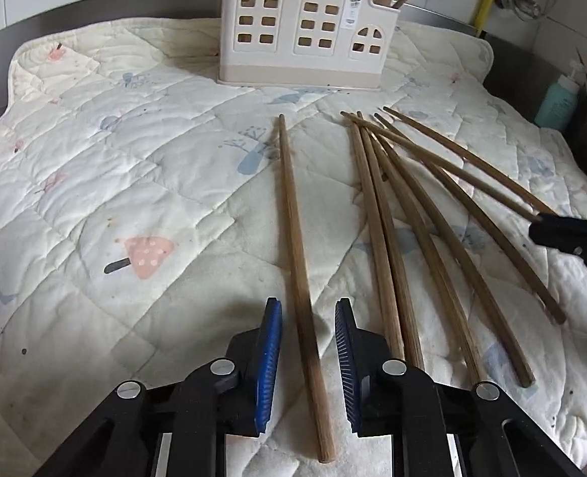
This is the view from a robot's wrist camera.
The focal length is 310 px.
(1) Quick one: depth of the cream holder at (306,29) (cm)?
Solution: 25.8 centimeters
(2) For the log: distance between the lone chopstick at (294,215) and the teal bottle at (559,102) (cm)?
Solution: 55.3 centimeters
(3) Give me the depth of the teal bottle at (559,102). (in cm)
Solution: 35.8 centimeters
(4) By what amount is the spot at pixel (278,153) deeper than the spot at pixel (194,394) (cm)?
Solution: 14.4 centimeters
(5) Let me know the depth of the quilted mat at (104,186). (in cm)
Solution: 17.1 centimeters
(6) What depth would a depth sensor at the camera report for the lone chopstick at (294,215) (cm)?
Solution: 17.0 centimeters
